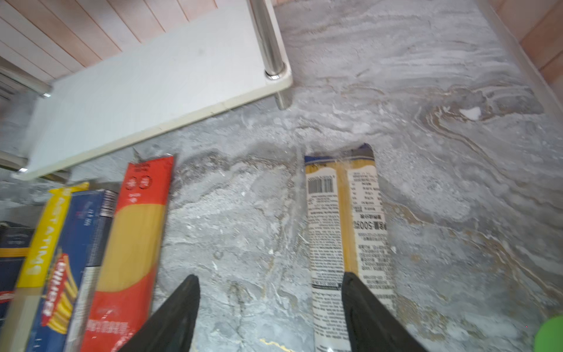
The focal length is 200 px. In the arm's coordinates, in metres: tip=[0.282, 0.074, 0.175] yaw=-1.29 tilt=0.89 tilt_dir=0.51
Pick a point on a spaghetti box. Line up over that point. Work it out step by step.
Spaghetti box: at (81, 247)
Going straight down, the gripper lands at: (302, 269)
Gap right in the image ≈ -0.313 m
Gap up in the image ≈ 0.029 m
Image right, in the arm's axes = (cos(yaw), sin(yaw)) = (cos(-1.29), sin(-1.29)) = (0.277, -0.961)
Image up, in the arm's axes = (-sin(yaw), cos(yaw)) = (0.961, 0.277)
Move = gap right × image right + gap up × image up = -0.313 × (0.277, -0.961) + 0.029 × (0.961, 0.277) = (-0.059, 0.309) m
Goal = tip + move = (0.282, 0.074) + (-0.059, 0.309) = (0.223, 0.383) m
Length of the move = √((-0.059)² + 0.309²) = 0.315 m
Lined up to begin with (within 0.02 m)? 0.315 ≥ 0.02, so no
